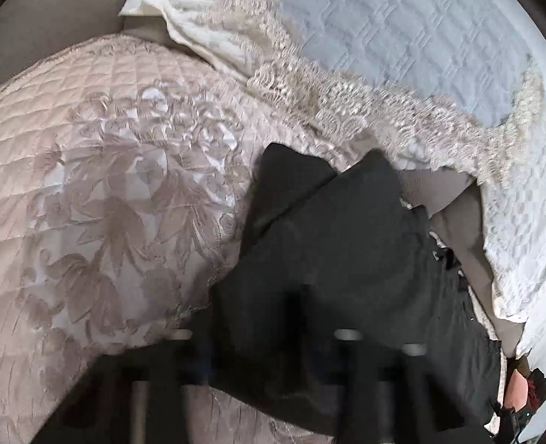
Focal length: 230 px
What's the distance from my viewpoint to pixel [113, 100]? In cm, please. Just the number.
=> 14.0
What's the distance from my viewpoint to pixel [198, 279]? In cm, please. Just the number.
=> 11.3
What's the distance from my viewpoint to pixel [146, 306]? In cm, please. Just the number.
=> 9.1
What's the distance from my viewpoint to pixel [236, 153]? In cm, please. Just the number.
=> 18.1
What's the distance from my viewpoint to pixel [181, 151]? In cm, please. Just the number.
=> 15.1
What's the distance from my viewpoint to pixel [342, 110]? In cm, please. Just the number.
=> 25.5
